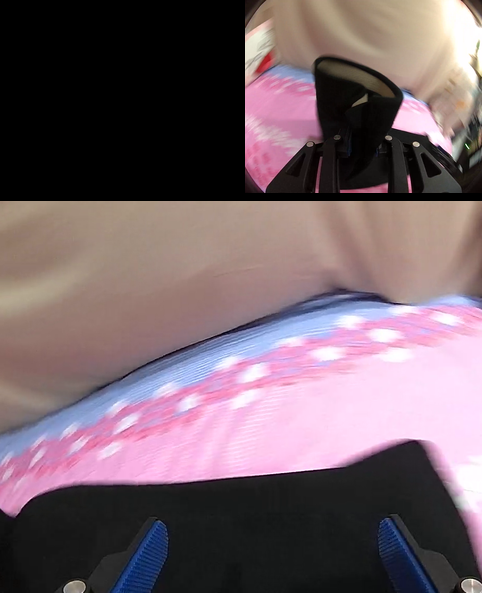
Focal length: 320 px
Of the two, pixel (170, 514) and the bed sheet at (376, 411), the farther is the bed sheet at (376, 411).
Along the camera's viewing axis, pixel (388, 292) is 43.6 cm out.
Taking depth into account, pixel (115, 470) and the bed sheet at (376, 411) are 27.8 cm apart.
